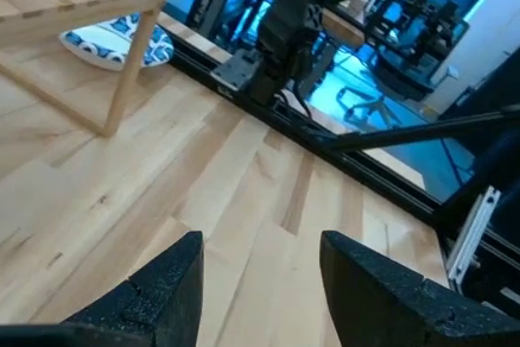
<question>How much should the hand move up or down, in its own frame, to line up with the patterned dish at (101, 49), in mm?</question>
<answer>48 up</answer>
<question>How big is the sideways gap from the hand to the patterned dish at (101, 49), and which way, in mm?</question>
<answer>167 to the left</answer>
